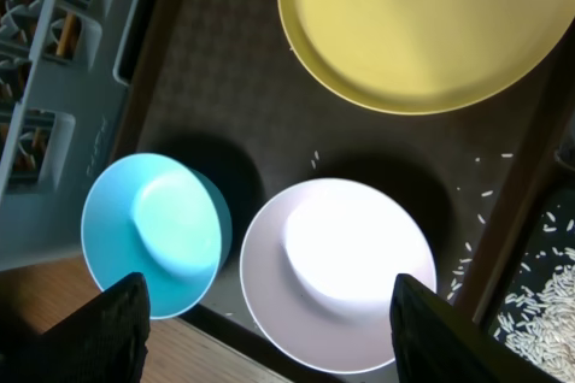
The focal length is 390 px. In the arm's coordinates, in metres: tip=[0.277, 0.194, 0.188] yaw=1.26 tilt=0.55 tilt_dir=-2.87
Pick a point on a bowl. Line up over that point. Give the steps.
Bowl: at (334, 239)
Where the gripper would land: (352, 222)
Gap right in the image: about -0.013 m
Gap up in the image: about -0.013 m
Image right, in the arm's axes = (cos(yaw), sin(yaw)) = (cos(1.26), sin(1.26)) = (0.306, 0.952)
Image up, in the arm's axes = (-sin(yaw), cos(yaw)) = (-0.952, 0.306)
Move = gap right * image right + gap up * image up = -0.013 * (0.306, 0.952) + (-0.013) * (-0.952, 0.306) = (0.008, -0.016) m
New position = tip + move = (0.277, 0.194) + (0.008, -0.016) = (0.285, 0.178) m
Distance to move = sqrt(0.008^2 + (-0.016)^2) = 0.018 m
Lined up before moving (within 0.02 m)? 0.018 < 0.02, so yes
